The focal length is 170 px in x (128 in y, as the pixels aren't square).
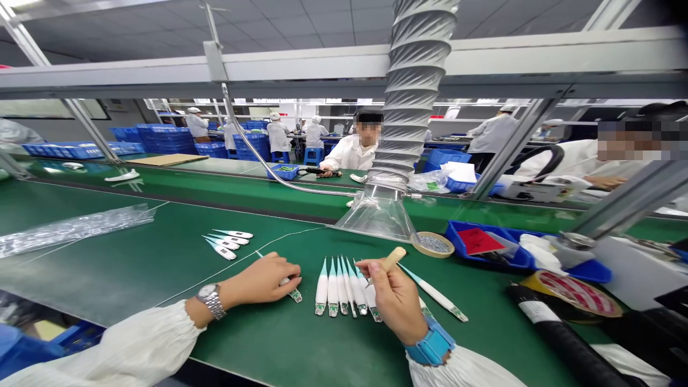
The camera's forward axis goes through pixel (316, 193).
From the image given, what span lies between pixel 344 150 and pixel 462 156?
9.906 ft

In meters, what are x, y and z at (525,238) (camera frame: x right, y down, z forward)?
(0.443, 0.127, 0.356)

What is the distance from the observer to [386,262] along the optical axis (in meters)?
0.22

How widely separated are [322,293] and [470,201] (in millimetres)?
807

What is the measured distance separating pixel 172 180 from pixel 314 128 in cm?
306.8

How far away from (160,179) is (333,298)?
112.0cm

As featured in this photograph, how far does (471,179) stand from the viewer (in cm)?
85.0

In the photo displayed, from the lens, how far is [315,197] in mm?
660

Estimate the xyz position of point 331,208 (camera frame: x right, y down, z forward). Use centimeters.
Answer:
(4.8, 6.4, 55.9)

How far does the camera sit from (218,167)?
109.6 centimetres

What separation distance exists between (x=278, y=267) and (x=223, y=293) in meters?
0.08

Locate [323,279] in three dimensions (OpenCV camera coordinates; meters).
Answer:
(0.012, 0.216, 0.317)

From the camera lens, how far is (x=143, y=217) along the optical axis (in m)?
0.50

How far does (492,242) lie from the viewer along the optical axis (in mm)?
351

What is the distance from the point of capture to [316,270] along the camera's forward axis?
13.39 inches

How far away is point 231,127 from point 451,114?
15.574ft

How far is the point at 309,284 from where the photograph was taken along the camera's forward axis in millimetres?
312

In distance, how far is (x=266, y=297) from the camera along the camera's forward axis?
249mm
